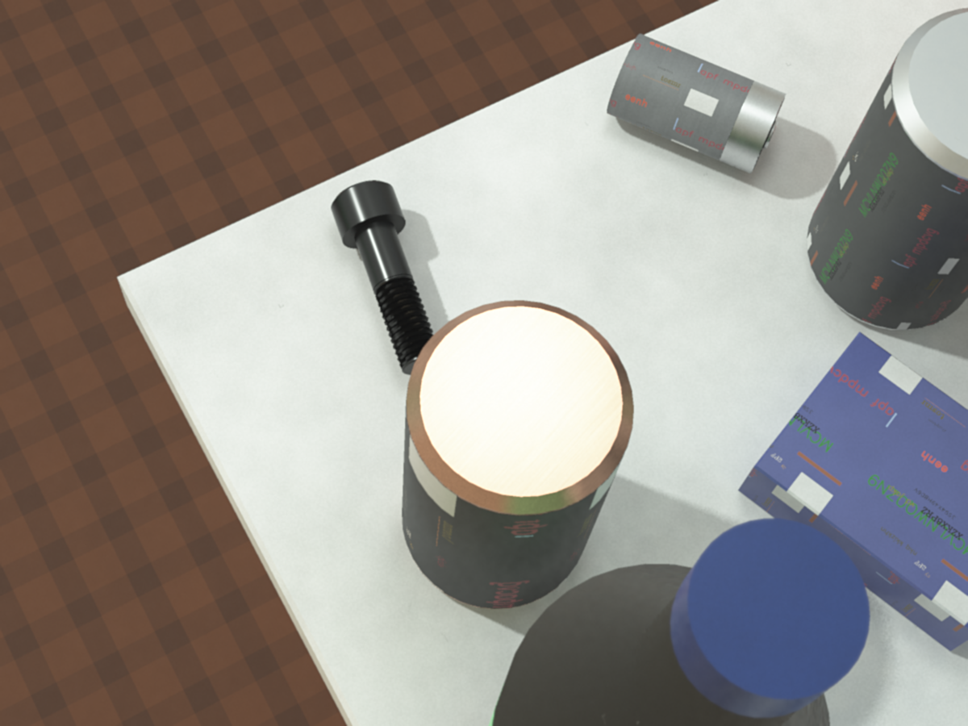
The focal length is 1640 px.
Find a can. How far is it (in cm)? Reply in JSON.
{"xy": [510, 450], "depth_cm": 46.3}
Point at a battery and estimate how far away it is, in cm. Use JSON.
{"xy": [695, 103], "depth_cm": 61.6}
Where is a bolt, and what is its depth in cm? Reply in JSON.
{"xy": [385, 263], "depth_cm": 59.5}
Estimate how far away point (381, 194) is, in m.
0.602
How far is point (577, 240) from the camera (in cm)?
62.6
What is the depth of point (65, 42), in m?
1.569
